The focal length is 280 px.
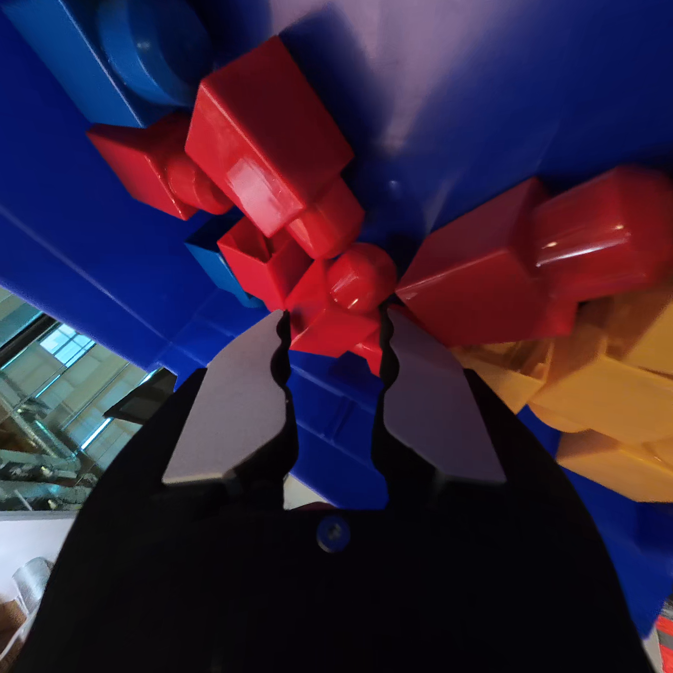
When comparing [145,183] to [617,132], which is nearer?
[617,132]

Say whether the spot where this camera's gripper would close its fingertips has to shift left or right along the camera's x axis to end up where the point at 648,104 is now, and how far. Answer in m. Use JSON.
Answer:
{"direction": "right", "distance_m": 0.063}

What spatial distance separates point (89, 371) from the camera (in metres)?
4.92

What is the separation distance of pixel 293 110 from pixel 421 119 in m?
0.04

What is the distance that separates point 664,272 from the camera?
0.184 ft

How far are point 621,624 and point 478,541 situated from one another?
2.1cm

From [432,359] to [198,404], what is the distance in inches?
2.88

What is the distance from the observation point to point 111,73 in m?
0.09

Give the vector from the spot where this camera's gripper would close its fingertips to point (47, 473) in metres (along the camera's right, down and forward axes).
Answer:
(-3.876, 1.844, 3.649)

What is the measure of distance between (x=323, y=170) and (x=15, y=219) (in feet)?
0.44

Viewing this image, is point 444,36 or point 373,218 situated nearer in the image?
point 444,36

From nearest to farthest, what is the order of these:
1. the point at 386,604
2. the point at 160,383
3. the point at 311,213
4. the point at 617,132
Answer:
the point at 386,604 < the point at 617,132 < the point at 311,213 < the point at 160,383

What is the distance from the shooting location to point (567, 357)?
0.09m

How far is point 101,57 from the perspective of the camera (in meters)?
0.08

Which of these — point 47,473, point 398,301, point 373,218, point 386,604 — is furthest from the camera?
point 47,473

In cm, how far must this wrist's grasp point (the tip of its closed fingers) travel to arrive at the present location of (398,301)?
3.2

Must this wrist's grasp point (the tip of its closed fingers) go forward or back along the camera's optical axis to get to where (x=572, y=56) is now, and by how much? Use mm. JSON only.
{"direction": "back", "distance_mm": 85}

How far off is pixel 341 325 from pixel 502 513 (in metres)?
0.08

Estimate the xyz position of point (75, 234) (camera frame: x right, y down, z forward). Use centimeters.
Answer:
(-12.6, -4.9, 13.6)

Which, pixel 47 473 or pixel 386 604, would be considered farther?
pixel 47 473

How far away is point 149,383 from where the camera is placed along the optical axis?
0.77 m

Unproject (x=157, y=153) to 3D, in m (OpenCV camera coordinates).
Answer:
(-0.071, -0.073, 0.112)

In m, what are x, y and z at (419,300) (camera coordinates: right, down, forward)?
(0.027, -0.012, 0.092)

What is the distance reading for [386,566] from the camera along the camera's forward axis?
0.148 feet

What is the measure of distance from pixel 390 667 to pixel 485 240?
83 mm

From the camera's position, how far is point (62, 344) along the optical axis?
4505mm

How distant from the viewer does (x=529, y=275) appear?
0.07 meters
